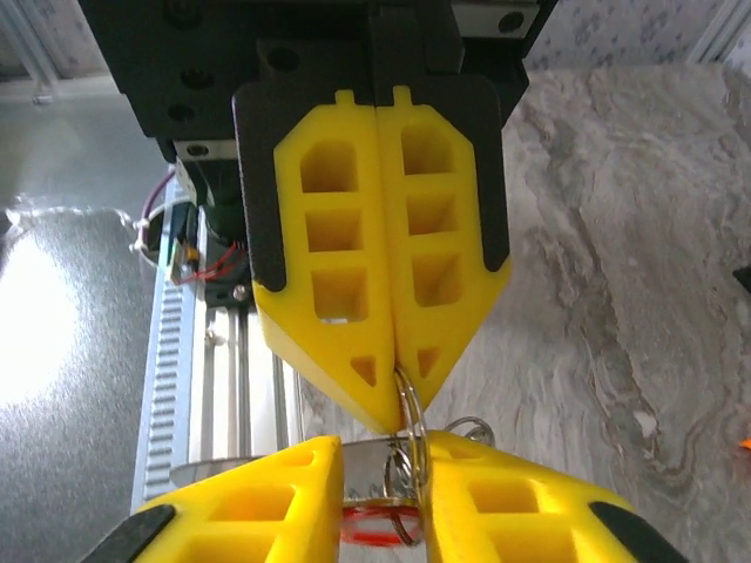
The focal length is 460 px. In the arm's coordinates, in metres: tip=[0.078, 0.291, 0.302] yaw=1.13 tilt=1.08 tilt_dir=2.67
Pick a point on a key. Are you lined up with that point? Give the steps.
Key: pixel (373, 522)
Where the gripper would land if lowered vertically: (382, 455)
Error right in the picture ≈ -0.001 m
Error up in the picture ≈ -0.010 m
Picture right, in the arm's axes = (cos(yaw), sin(yaw)) = (cos(1.13), sin(1.13)) = (0.427, 0.904)
Picture up, in the arm's axes = (-sin(yaw), cos(yaw)) = (-0.904, 0.427)
Move = error right × picture right + error up × picture up = -0.001 × (0.427, 0.904) + (-0.010) × (-0.904, 0.427) = (0.009, -0.005) m
Goal = tip + move = (0.078, 0.291) + (0.009, -0.005) = (0.087, 0.286) m
Length of the move = √(0.009² + (-0.005)²) = 0.010 m
Lined up (within 0.02 m)? 0.010 < 0.02, so yes
